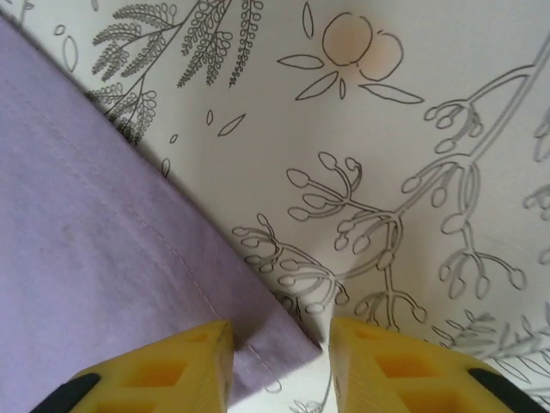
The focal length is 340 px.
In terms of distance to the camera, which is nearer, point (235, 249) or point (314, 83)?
point (314, 83)

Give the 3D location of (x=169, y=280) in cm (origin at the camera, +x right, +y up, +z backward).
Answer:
(-3.2, -2.2, -10.0)

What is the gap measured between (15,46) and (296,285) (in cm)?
10.5

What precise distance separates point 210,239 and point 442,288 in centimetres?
6.2

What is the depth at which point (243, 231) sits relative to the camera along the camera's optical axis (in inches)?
3.67

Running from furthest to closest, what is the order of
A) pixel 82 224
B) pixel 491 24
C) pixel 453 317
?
pixel 82 224 → pixel 453 317 → pixel 491 24

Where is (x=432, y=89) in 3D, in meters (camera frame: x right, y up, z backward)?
(0.032, 0.024, -0.069)

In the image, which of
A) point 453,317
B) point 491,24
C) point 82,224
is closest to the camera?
point 491,24

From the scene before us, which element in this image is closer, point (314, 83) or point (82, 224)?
point (314, 83)

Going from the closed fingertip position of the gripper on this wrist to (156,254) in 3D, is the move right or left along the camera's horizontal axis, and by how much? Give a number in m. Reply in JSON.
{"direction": "left", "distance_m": 0.037}

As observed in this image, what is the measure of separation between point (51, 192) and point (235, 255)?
0.06 meters

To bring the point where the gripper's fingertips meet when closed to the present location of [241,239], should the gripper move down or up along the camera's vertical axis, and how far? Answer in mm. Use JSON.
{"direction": "up", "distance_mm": 26}

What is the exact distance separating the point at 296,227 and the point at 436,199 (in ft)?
0.11

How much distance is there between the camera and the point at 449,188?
0.07 meters

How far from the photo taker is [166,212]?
3.77 inches

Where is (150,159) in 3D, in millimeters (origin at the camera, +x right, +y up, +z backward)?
(-36, 13, -94)

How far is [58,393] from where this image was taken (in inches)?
2.30

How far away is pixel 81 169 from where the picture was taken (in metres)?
0.10

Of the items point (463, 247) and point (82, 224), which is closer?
point (463, 247)

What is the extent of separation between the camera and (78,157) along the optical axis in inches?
3.94

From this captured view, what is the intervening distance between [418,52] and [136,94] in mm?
70

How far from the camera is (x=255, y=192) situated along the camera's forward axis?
0.290ft

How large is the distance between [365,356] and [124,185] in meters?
0.08

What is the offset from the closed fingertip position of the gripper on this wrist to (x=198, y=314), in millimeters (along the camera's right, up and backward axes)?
(-25, 3, -7)

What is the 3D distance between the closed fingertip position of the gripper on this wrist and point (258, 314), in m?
0.009

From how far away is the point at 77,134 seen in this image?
0.323ft

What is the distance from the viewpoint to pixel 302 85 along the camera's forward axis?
0.251ft
